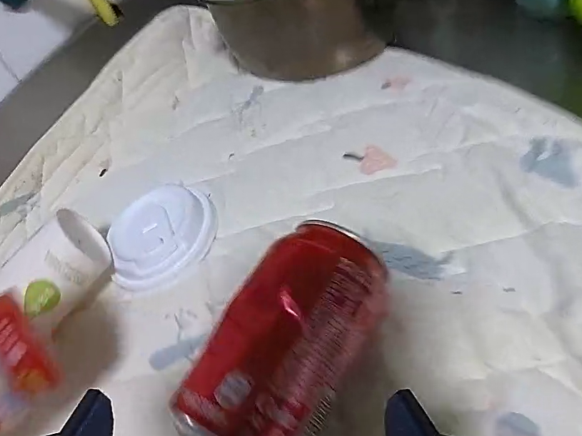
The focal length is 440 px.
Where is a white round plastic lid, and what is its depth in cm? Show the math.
Position in the image: (161, 234)
Edges: (115, 270), (209, 198)
Span in the image = sqrt((209 - 115)**2 + (270 - 198)**2) = 118 px
Real span ~ 8.7 cm
Distance from the camera = focal length * real span / span in the image = 440 * 8.7 / 118 = 32.4 cm
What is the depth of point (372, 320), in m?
0.188
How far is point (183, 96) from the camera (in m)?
0.429
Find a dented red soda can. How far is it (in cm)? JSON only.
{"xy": [280, 352], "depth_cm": 16.8}
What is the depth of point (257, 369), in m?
0.167
